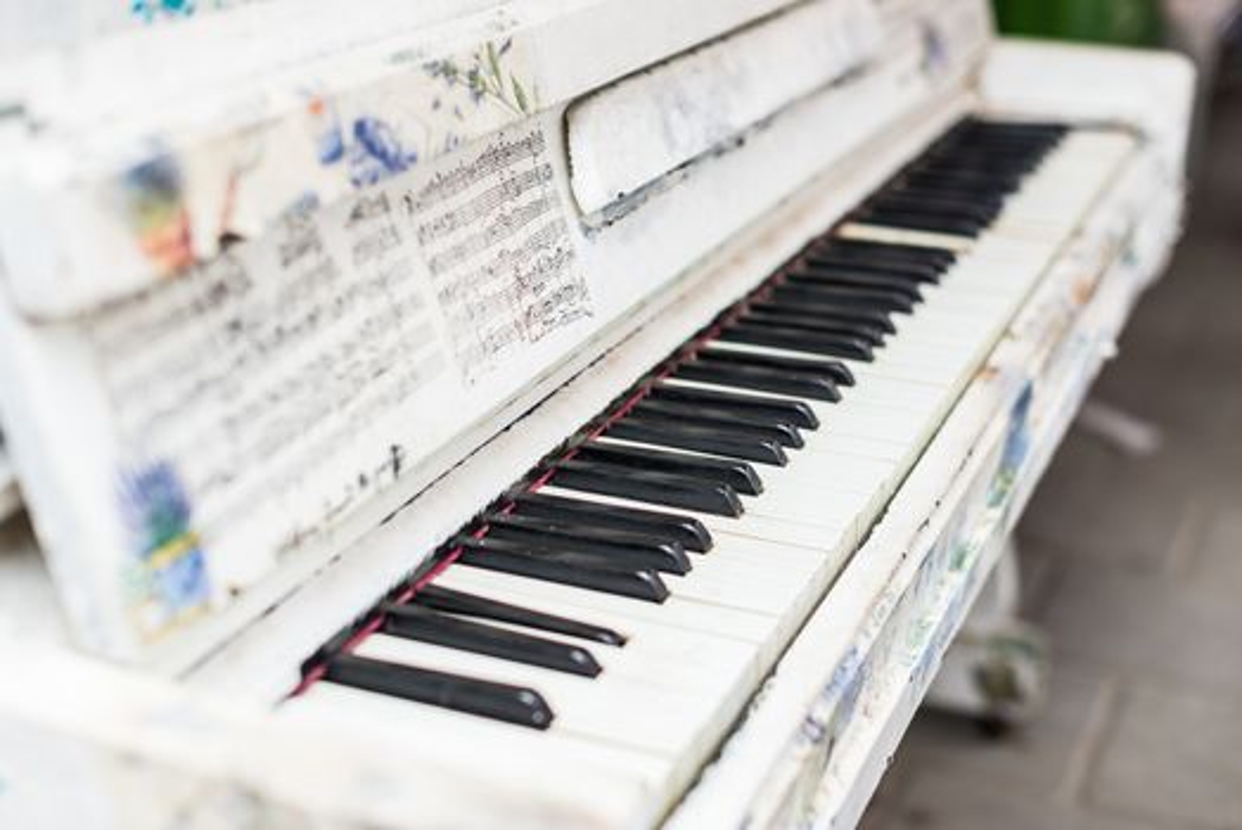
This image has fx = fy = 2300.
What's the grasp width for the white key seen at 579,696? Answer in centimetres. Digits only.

2.0

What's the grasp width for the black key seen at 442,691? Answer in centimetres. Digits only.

1.2

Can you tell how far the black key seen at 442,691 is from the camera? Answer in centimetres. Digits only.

81.3

